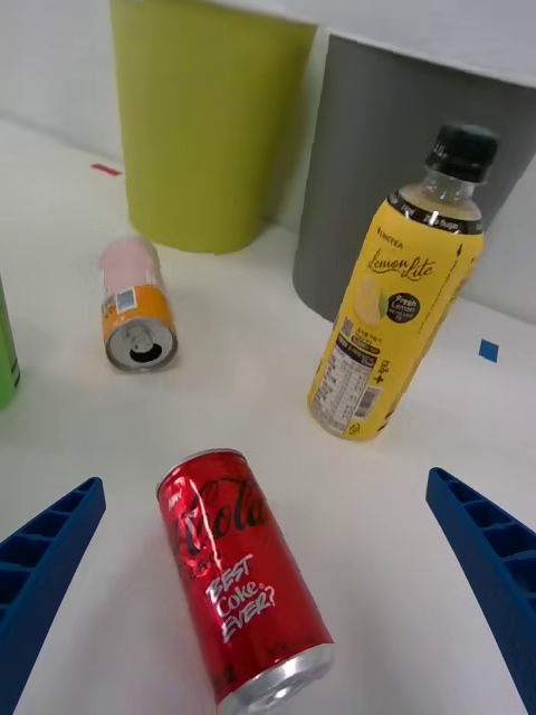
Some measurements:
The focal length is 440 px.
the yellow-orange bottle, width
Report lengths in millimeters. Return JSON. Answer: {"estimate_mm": 59}
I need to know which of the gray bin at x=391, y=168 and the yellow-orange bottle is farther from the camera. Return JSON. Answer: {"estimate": "gray bin"}
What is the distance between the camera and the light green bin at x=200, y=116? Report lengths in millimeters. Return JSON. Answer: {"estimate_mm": 409}
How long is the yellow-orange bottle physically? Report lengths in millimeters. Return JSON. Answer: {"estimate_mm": 206}
